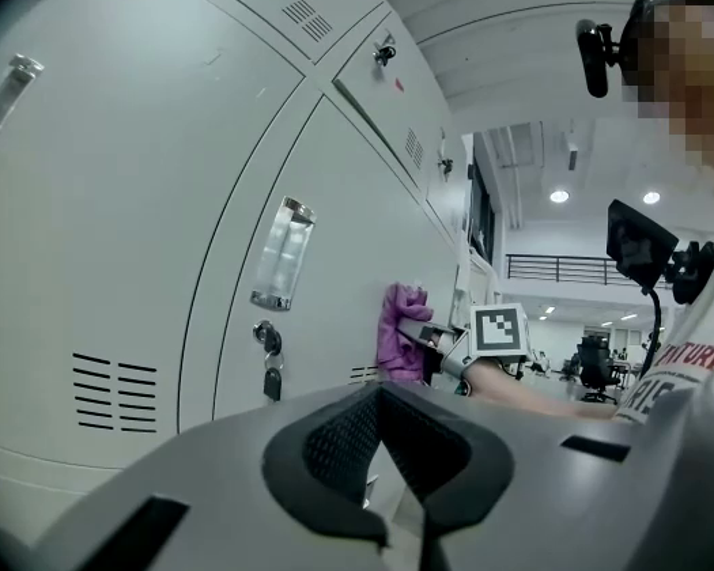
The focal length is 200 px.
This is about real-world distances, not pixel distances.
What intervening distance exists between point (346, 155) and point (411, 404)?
275 mm

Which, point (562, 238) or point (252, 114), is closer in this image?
point (252, 114)

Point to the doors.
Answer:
(147, 249)

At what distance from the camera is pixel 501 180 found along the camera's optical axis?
152.08 inches

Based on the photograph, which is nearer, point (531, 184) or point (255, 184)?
point (255, 184)

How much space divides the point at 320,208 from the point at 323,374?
0.198 metres

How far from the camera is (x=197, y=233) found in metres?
0.139

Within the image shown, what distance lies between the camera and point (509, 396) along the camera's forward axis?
7.52 inches

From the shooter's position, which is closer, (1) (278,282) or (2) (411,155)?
(1) (278,282)

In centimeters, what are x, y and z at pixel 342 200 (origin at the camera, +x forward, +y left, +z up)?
(24.4, 2.0, 10.5)

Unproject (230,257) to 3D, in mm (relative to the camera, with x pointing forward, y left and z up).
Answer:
(161, 107, 23)

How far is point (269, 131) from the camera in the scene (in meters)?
0.166

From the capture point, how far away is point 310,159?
20.5cm

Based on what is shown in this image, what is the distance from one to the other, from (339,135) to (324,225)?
4.80 inches

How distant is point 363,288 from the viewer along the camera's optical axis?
290 millimetres

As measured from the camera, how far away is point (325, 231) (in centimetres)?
23.2

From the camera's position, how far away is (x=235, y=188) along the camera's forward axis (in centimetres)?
15.5

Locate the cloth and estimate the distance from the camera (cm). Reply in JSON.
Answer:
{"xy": [391, 340], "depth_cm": 31.9}

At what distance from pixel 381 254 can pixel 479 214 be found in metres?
4.600
